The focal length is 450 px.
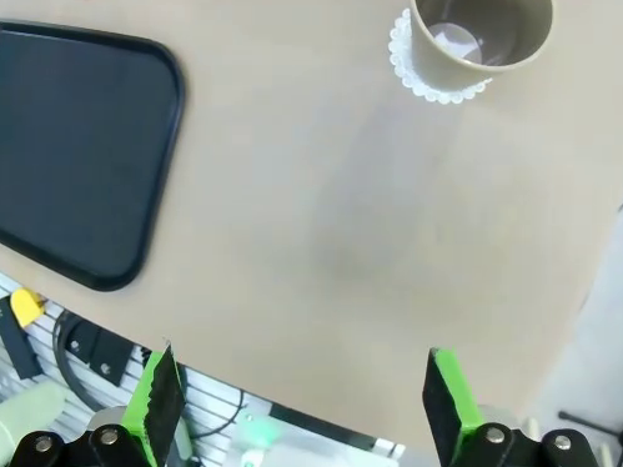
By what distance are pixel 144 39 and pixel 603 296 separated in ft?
4.281

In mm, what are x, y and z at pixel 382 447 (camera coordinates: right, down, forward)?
(105, 308, 600)

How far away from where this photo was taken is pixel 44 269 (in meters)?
0.464

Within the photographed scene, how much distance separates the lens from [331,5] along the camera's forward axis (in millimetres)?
378

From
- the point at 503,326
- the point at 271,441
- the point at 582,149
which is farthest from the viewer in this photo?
the point at 271,441

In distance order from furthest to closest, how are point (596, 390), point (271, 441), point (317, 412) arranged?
point (596, 390), point (271, 441), point (317, 412)

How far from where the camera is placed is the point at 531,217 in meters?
0.385

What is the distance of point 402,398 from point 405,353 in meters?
0.051

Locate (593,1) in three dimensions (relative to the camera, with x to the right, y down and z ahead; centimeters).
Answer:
(27.7, -22.4, 34.0)

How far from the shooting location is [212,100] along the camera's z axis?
0.408 m

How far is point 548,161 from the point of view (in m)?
0.374

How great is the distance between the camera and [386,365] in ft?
1.400

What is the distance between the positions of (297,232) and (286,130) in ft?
0.309

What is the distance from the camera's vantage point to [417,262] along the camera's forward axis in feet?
1.333

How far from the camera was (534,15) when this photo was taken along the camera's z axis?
0.777ft

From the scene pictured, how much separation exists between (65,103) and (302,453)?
549mm

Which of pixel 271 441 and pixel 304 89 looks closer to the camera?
pixel 304 89

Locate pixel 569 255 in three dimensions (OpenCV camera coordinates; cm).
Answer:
(24.7, 2.1, 38.5)

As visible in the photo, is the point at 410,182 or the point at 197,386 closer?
the point at 410,182

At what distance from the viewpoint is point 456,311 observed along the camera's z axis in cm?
40.9

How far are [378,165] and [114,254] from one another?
0.283 meters

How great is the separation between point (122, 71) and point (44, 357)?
53.2 centimetres

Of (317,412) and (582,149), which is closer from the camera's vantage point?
(582,149)
